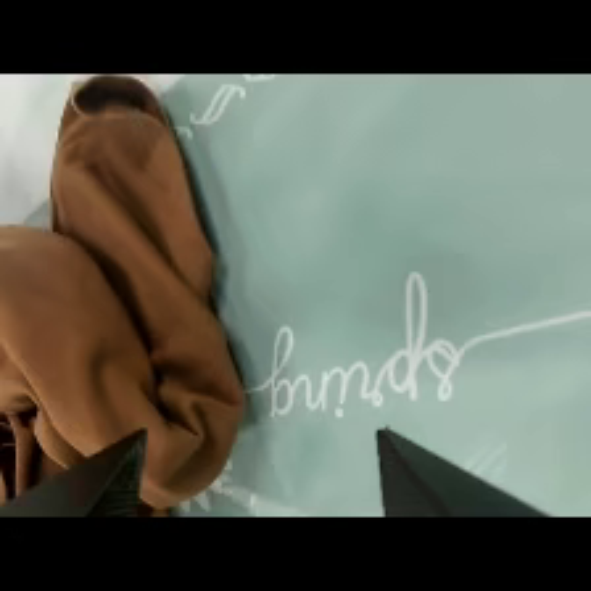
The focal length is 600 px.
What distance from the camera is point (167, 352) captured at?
0.275 m

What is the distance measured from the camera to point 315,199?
22.6 centimetres

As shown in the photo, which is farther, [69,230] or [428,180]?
[69,230]

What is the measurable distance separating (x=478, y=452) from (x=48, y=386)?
172mm

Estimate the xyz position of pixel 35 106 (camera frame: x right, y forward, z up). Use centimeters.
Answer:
(-12.1, 33.2, 12.1)

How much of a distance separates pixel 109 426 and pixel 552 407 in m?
0.169

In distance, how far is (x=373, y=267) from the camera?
218 millimetres

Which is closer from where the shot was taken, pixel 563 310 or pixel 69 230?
pixel 563 310

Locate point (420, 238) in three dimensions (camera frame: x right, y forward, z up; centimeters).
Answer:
(5.5, 20.2, 3.0)

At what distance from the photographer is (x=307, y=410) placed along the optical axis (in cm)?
26.2

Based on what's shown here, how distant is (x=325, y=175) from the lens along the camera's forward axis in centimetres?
22.0

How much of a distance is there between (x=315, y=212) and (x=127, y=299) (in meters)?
0.101

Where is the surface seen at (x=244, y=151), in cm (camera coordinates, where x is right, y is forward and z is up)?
(-0.5, 24.3, 7.1)

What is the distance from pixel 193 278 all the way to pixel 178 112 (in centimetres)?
7.2

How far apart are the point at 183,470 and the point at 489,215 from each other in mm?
164

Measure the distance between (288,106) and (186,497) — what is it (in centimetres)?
17.0

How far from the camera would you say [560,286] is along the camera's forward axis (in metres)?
0.177

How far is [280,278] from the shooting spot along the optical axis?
25.0 centimetres

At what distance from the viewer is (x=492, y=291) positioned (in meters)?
0.191

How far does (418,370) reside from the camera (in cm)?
21.8

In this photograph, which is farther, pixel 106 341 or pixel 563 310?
pixel 106 341
